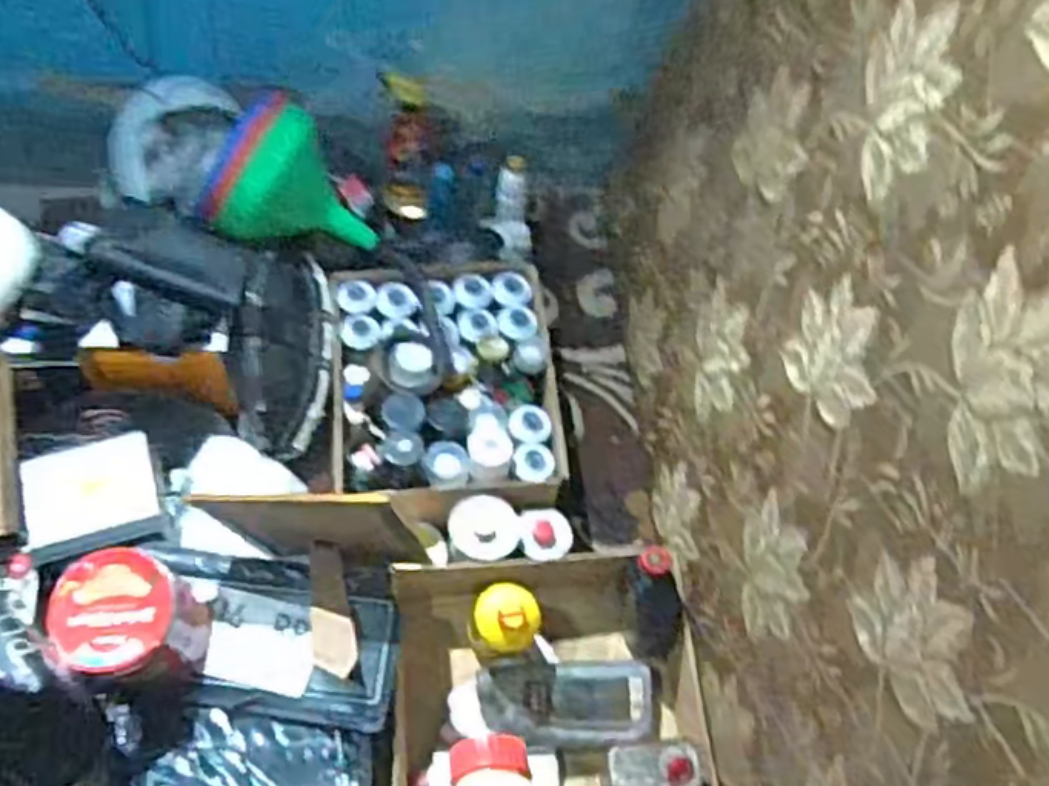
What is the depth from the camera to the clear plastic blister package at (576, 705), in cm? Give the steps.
Opposite edges: (480, 705), (655, 705)
Real span across the view ≈ 25.2 cm
Span in pixels = 655 − 480 = 175 px
Focal length ≈ 930 px
Depth = focal length × real span ÷ span in pixels = 930 × 25.2 ÷ 175 = 133.9 cm
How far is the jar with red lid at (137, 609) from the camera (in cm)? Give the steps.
Opposite edges: (43, 617), (211, 617)
Real span across the view ≈ 21.5 cm
Span in pixels = 211 − 43 = 168 px
Depth = focal length × real span ÷ span in pixels = 930 × 21.5 ÷ 168 = 119.0 cm
